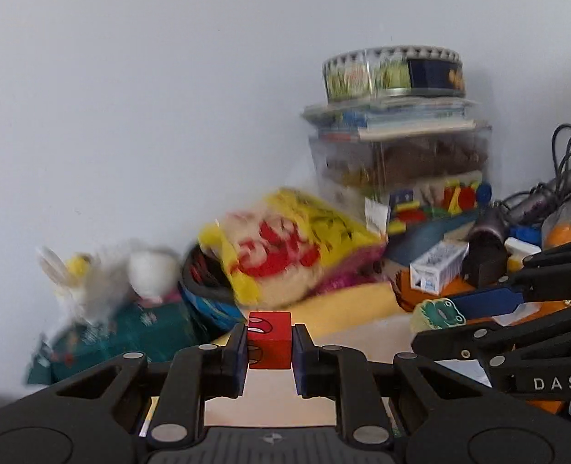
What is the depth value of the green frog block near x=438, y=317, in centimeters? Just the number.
17.2
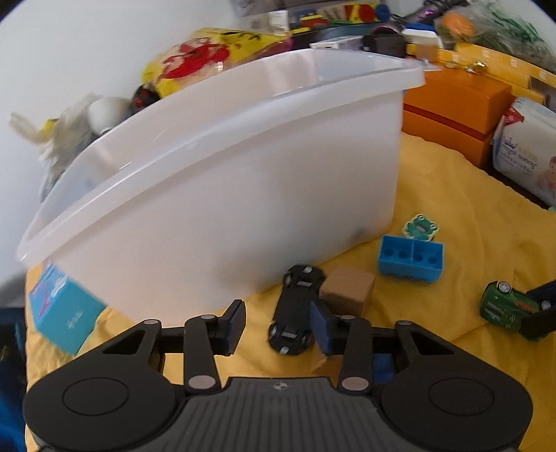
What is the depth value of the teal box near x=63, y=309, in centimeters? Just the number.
19.0
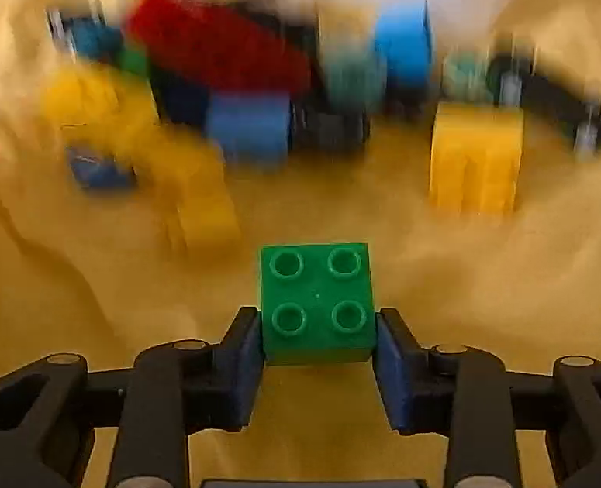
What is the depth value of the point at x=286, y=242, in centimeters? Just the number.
20.0
